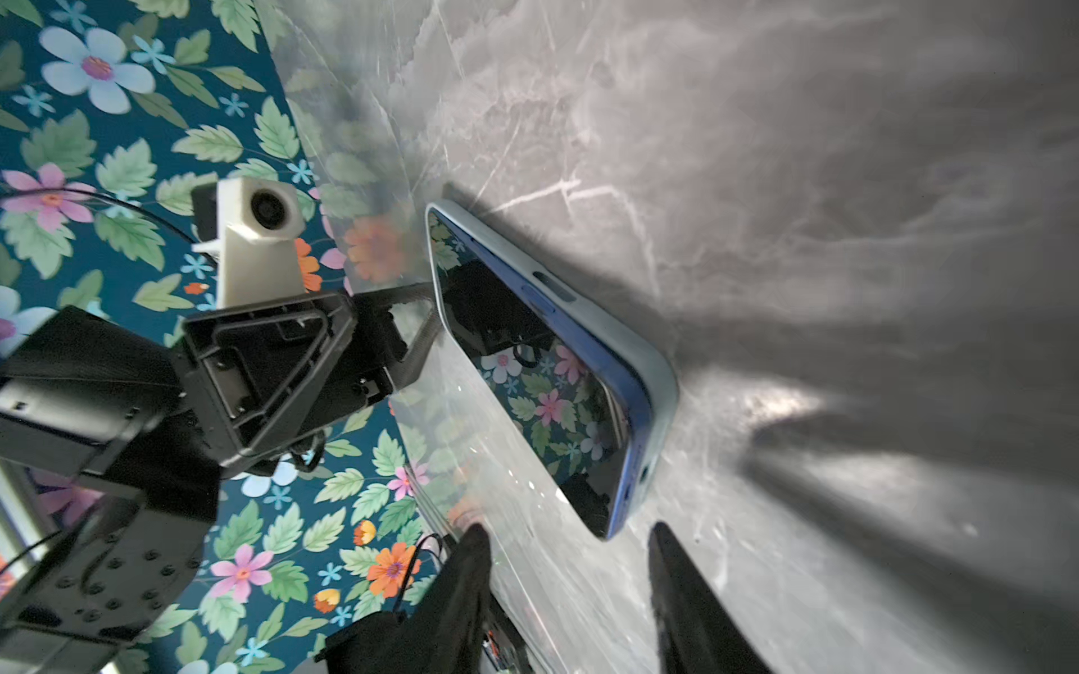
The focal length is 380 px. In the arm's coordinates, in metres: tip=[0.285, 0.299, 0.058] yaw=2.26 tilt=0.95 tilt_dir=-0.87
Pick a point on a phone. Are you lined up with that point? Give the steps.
Phone: pixel (597, 405)
Where the gripper would land if lowered vertically: (643, 478)
Error right in the image ≈ -0.029 m
Error up in the image ≈ 0.003 m
Image right, in the arm's axes = (cos(yaw), sin(yaw)) = (cos(2.26), sin(2.26)) = (-0.636, 0.772)
Image up, in the arm's axes = (-sin(yaw), cos(yaw)) = (-0.772, -0.636)
Move = error right · image right + error up · image up = -0.029 · (-0.636, 0.772) + 0.003 · (-0.772, -0.636) = (0.016, -0.024) m
New position = tip + move = (0.285, 0.299) + (0.016, -0.024) = (0.301, 0.275) m
Distance to move = √(0.016² + (-0.024)²) = 0.029 m
Lined up (within 0.02 m)? 0.029 ≥ 0.02, so no
